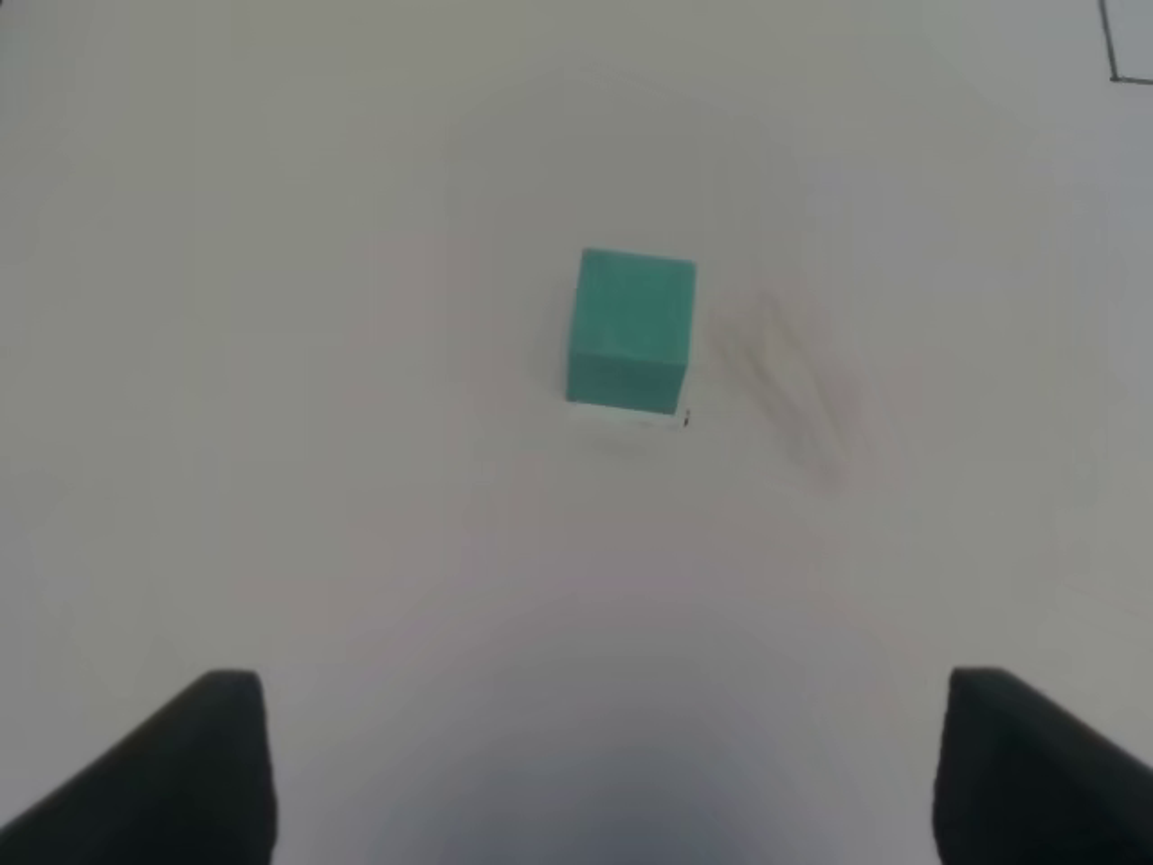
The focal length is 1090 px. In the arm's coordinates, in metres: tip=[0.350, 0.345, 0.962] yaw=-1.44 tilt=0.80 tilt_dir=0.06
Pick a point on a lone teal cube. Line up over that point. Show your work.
Lone teal cube: pixel (631, 325)
Spot straight below the gripper: (541, 830)
Offset right in the picture ≈ 0.027 m
Offset up in the picture ≈ 0.154 m
Picture right, in the arm's axes = (cos(yaw), sin(yaw)) = (cos(-1.44), sin(-1.44)) = (0.130, -0.991)
Picture up, in the arm's axes = (-sin(yaw), cos(yaw)) = (0.991, 0.130)
Move = offset right * picture right + offset up * picture up = 0.027 * (0.130, -0.991) + 0.154 * (0.991, 0.130) = (0.156, -0.007) m
Goal = tip + move = (0.350, 0.345) + (0.156, -0.007) = (0.506, 0.338) m
Distance to move = sqrt(0.156^2 + (-0.007)^2) = 0.156 m
Already lined up (within 0.02 m)? 0.156 >= 0.02, so no
